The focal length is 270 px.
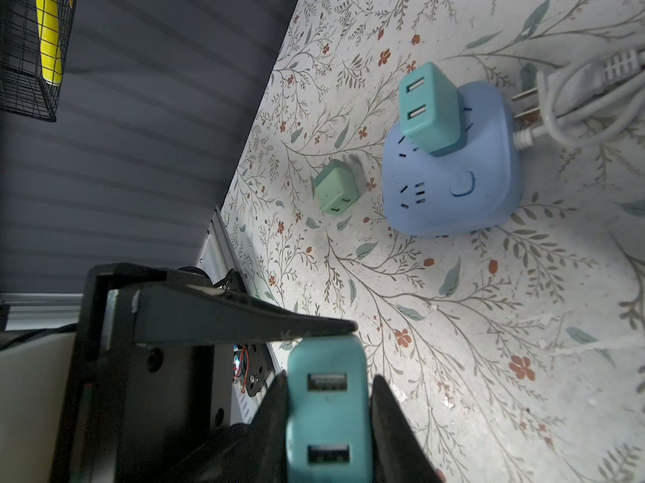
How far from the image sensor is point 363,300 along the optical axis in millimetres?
279

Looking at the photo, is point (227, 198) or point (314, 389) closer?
point (314, 389)

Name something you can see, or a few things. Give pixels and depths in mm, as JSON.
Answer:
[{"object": "blue socket block", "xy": [452, 184], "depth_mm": 189}, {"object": "teal two-port plug", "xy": [326, 413], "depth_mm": 81}]

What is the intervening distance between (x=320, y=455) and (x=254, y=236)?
426 millimetres

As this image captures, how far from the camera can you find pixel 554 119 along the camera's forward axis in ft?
0.517

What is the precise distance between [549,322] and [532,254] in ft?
0.131

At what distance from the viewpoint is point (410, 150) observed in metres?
0.220

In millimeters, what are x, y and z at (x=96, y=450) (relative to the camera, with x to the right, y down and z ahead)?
(-73, 63, 92)

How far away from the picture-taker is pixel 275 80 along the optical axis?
49.6cm

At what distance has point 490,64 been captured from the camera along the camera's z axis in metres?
0.208

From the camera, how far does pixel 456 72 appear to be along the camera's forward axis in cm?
22.8

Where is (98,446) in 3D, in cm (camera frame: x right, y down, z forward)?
(-7.2, 6.2, 9.2)

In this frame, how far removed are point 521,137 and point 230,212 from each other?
526 mm

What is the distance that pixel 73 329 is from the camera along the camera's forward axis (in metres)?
0.132

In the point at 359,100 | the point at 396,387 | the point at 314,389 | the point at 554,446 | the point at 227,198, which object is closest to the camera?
the point at 314,389

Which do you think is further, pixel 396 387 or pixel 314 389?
pixel 396 387

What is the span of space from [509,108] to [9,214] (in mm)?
752

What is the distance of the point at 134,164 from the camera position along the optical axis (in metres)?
0.537
